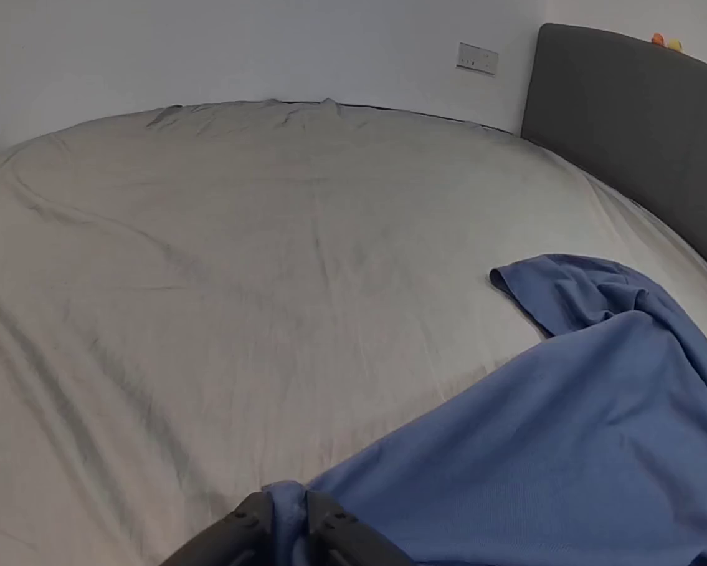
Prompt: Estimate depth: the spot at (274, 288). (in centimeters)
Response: 27.4

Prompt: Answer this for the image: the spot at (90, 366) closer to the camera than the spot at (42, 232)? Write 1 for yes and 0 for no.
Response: 1

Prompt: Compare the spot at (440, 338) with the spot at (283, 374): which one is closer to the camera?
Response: spot at (283, 374)

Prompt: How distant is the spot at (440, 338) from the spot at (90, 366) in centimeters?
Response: 24.8

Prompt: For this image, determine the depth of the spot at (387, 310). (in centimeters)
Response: 27.2

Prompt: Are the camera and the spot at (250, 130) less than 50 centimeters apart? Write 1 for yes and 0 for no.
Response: 0

